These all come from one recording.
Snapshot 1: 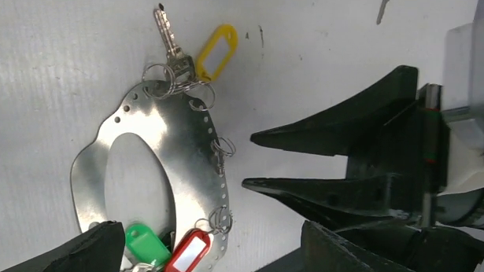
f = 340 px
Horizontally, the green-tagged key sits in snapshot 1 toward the left.
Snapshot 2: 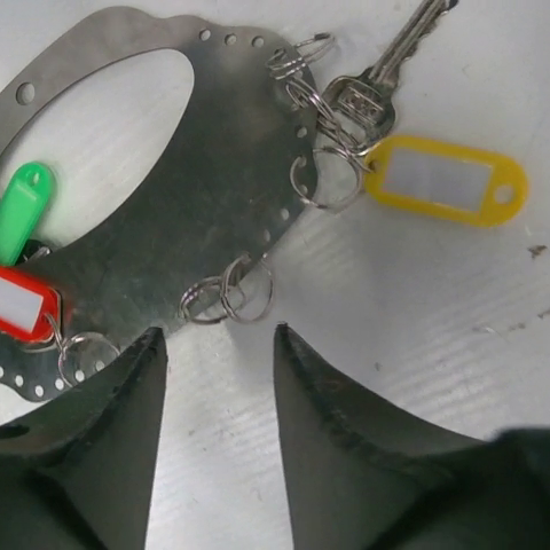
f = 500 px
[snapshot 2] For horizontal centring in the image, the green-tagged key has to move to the right.
